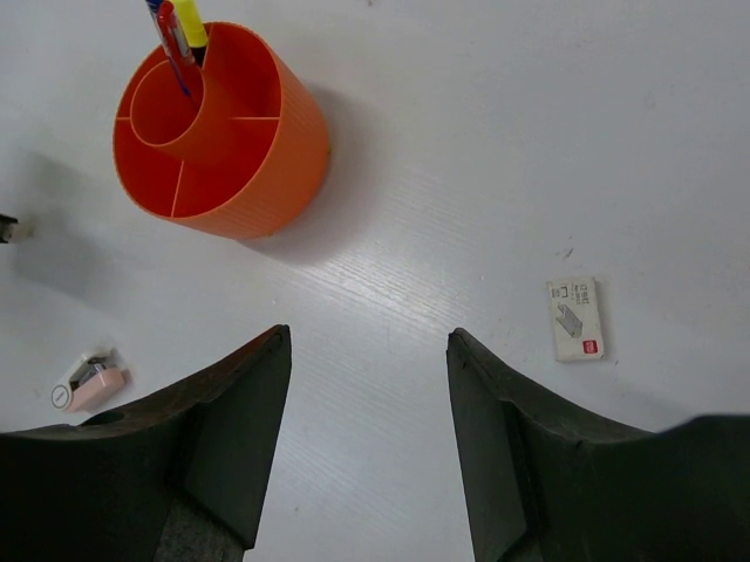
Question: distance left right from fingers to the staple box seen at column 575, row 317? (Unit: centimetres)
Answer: 13.1 cm right.

